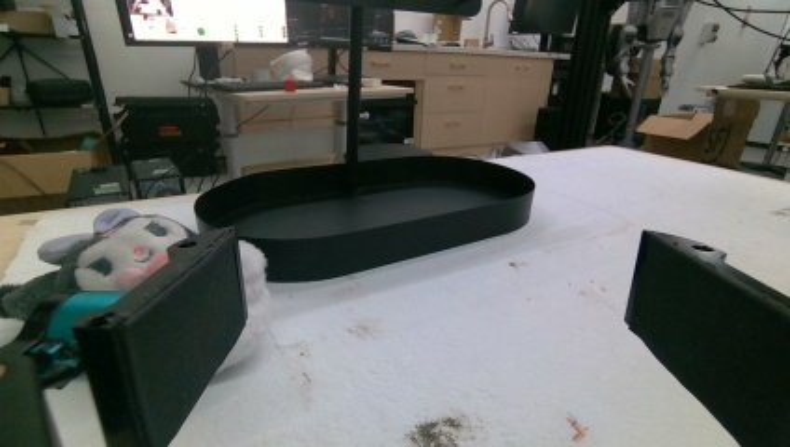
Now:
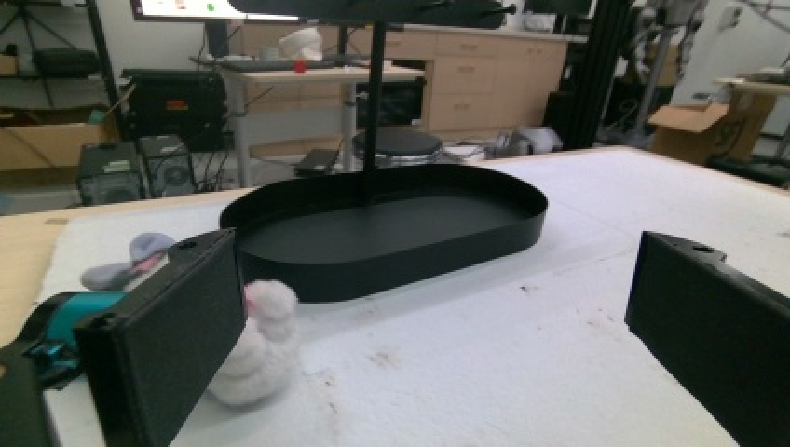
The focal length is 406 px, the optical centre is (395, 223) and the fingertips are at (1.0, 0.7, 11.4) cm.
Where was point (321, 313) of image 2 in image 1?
[299, 292]
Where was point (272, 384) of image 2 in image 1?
[241, 355]
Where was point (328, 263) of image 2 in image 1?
[306, 238]
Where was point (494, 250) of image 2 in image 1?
[481, 231]
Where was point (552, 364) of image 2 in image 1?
[543, 331]
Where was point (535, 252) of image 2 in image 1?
[524, 233]
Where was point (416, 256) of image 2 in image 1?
[399, 232]
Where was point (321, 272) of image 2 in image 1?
[299, 248]
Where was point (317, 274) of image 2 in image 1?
[295, 251]
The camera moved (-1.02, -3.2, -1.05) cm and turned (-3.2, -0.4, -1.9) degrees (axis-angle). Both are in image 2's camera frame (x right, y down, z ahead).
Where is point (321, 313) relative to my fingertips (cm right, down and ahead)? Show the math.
Match in image 1: (299, 292)
Lens distortion: small
With the camera's turn undone = (299, 292) rotated by (3.2, 0.4, 1.9) degrees = (301, 266)
Shift in y = 266 - 313 = -47 px
Pixels from centre = 266 - 223 = 43 px
Depth = (focal length · move down - pixels from centre · move ahead) / shift = (406 · (-3.2) - 43 · (-1.05)) / (-47) = (-1299.2 - (-45.15)) / (-47) = -1254.05 / (-47) = 26.7 cm
Right of the camera = (x - centre x) · depth / focal length = (321 - 395) · 26.7 / 406 = -4.9 cm
Down from the camera = (y - centre y) · depth / focal length = (313 - 223) · 26.7 / 406 = 5.9 cm
From the fingertips = (right, down, depth) - fingertips = (-4.9, 5.9, 26.7) - (1.0, 0.7, 11.4) = (-5.9, 5.2, 15.3) cm
If I closed now, would that point be between the fingertips? no
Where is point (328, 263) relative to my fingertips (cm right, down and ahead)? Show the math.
Match in image 1: (306, 238)
Lens distortion: small
With the camera's turn undone = (306, 238) rotated by (3.2, 0.4, 1.9) degrees = (309, 212)
Shift in y = 212 - 263 = -51 px
Pixels from centre = 212 - 223 = -11 px
Depth = (focal length · move down - pixels from centre · move ahead) / shift = (406 · (-3.2) - (-11) · (-1.05)) / (-51) = (-1299.2 - 11.55) / (-51) = -1310.75 / (-51) = 25.7 cm
Right of the camera = (x - centre x) · depth / focal length = (328 - 395) · 25.7 / 406 = -4.2 cm
Down from the camera = (y - centre y) · depth / focal length = (263 - 223) · 25.7 / 406 = 2.5 cm
From the fingertips = (right, down, depth) - fingertips = (-4.2, 2.5, 25.7) - (1.0, 0.7, 11.4) = (-5.2, 1.8, 14.3) cm
If I closed now, would that point be between the fingertips? no
